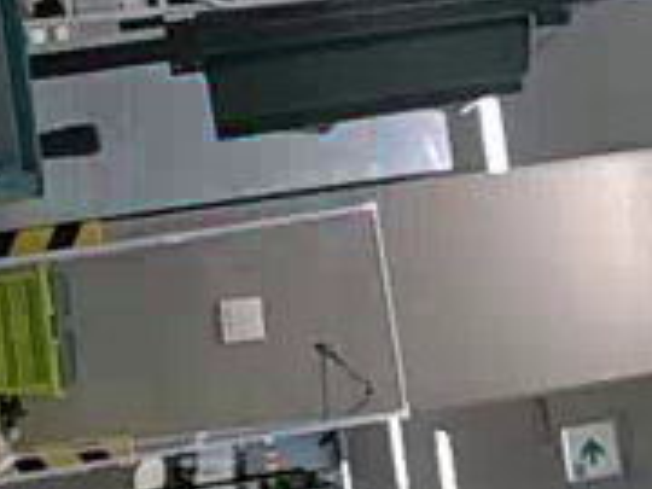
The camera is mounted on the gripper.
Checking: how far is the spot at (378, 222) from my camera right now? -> about 2.22 m
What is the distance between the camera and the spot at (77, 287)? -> about 2.31 m
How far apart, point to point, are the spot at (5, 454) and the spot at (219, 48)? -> about 1.21 m
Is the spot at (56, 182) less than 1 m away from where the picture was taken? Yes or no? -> no
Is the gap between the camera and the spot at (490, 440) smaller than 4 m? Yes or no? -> no
